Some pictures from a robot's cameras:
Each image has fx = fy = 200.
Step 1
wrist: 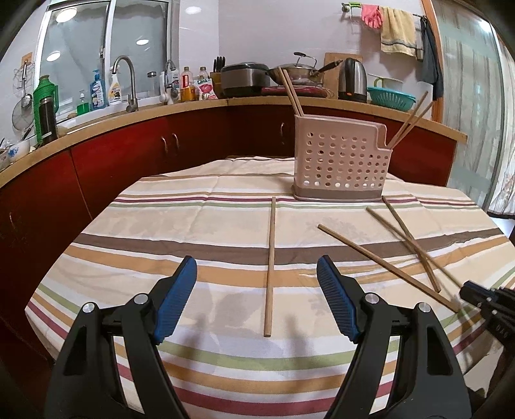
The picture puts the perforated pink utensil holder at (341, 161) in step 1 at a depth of 0.308 meters.
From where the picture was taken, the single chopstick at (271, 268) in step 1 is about 0.220 meters away.
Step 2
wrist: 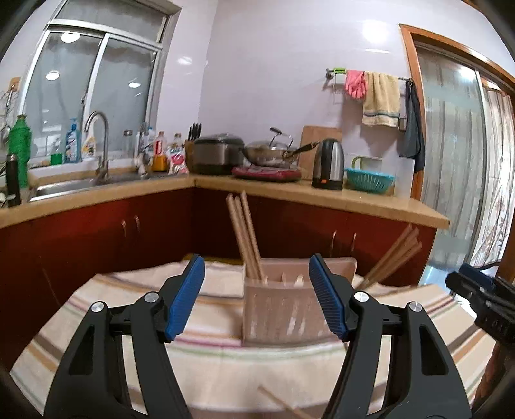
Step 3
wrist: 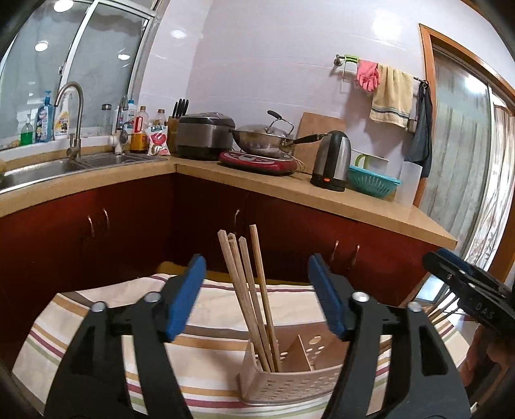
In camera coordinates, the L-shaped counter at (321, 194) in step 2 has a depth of 0.718 meters.
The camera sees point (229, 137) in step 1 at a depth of 1.028 meters.
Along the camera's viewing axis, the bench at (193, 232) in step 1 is 0.279 meters out.
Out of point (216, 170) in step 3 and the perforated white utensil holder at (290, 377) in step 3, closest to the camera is the perforated white utensil holder at (290, 377) in step 3.
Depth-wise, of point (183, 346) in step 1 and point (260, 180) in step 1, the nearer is point (183, 346) in step 1.
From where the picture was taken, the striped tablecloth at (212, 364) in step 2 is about 0.232 meters away.
